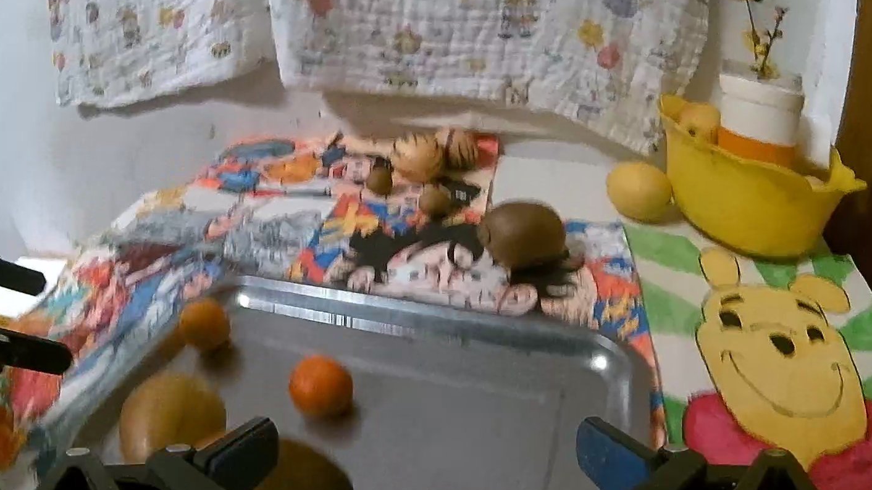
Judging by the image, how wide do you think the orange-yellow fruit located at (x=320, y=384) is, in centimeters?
3.4 centimeters

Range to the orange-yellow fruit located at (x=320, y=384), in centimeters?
22.4 centimeters

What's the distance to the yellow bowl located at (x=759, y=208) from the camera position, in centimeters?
29.4 centimeters

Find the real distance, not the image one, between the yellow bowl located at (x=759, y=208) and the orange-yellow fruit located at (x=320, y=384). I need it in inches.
13.7 inches

